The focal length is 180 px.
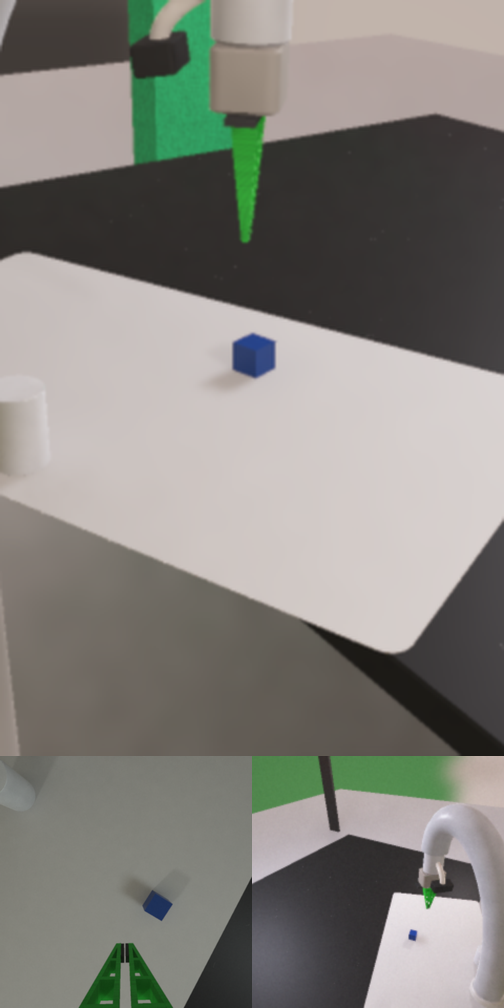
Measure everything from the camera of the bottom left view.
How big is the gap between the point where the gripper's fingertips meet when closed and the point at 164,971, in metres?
0.18

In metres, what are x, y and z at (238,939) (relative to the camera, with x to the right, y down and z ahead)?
(0.170, 0.087, 0.277)

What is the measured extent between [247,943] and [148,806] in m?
0.25

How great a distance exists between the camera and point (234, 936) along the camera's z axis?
0.906 feet

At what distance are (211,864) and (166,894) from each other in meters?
0.08

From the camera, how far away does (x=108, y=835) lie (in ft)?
0.83

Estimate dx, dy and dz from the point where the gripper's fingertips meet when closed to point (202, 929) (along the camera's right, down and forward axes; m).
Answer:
(0.115, 0.025, 0.142)

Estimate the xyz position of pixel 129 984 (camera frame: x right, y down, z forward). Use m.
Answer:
(0.005, 0.159, 0.284)

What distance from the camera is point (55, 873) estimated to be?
0.26 metres

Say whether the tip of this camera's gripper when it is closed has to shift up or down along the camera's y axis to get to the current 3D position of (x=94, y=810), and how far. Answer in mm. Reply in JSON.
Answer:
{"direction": "up", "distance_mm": 142}

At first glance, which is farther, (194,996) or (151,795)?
(194,996)

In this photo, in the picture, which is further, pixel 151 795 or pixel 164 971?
pixel 164 971

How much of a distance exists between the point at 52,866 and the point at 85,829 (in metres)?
0.07

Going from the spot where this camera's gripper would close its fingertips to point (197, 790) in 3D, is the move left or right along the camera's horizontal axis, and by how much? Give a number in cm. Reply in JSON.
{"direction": "right", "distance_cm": 9.7}

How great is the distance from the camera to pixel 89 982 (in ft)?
0.93

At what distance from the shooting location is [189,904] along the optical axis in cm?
26.8

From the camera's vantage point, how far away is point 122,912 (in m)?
0.27

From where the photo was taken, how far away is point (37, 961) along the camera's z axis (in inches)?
10.90

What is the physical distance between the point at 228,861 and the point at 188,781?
4.82 inches

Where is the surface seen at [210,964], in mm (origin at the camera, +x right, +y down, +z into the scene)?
(129, 126, 281)

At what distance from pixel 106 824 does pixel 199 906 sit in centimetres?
17.7

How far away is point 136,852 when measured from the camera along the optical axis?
257 millimetres

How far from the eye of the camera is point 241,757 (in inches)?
9.55

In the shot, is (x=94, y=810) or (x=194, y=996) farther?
(x=194, y=996)

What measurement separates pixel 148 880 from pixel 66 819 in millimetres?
141
